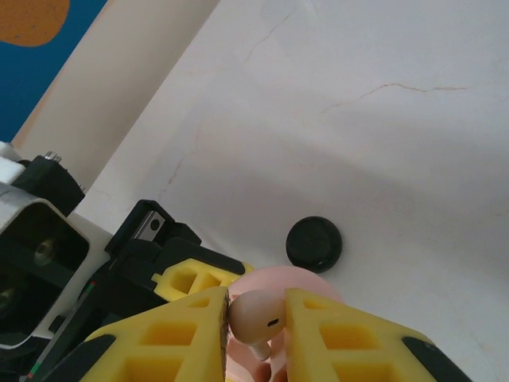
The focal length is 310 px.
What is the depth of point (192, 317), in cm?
7.1
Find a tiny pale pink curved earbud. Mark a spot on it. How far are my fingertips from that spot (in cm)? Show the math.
Where the fingertips would meet: pixel (257, 302), depth ~ 9.4 cm
Tiny pale pink curved earbud: pixel (257, 314), depth ~ 8.4 cm
Forward = object depth - fingertip depth = 8.4 - 9.4 = -1.0 cm
Right of the fingertips ~ 0.0 cm
Down from the fingertips ~ 0.0 cm
Straight-line distance = sqrt(forward**2 + right**2 + down**2) = sqrt((-1.0)**2 + 0.0**2 + 0.0**2) = 1.0 cm
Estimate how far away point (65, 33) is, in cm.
50.7
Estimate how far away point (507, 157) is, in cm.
22.1
